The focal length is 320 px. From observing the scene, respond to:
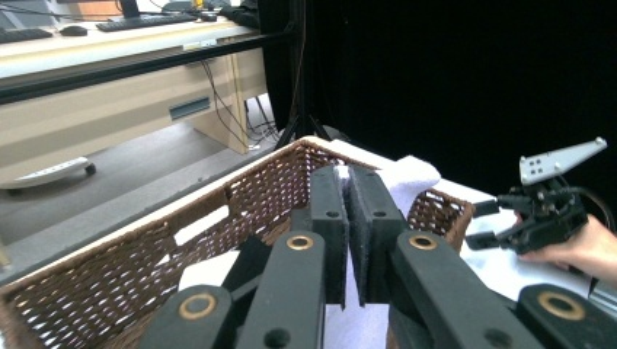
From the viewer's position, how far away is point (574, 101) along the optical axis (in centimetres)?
86.3

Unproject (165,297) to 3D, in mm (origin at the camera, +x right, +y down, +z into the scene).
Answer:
(-174, 152, 384)

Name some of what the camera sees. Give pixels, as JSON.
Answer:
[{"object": "white-looking cloth", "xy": [409, 178]}]

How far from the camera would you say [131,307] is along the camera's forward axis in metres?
0.356

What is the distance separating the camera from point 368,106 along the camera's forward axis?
1460 millimetres

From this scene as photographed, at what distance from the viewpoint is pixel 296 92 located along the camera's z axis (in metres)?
1.666

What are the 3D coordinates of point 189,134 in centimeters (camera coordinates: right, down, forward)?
(-81.8, -27.5, 219.2)

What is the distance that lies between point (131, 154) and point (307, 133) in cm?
113.0

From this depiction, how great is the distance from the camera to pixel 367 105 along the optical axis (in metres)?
1.462

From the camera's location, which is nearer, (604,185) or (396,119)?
(604,185)

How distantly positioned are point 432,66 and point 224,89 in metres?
1.074

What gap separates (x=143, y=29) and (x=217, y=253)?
51.71 inches

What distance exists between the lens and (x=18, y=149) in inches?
45.76

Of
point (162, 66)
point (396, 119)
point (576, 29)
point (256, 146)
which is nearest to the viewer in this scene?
point (576, 29)

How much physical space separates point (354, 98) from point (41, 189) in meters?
1.719

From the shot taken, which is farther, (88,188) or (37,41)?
(88,188)

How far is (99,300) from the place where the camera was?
0.328 meters

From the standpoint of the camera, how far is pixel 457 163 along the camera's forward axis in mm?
1217
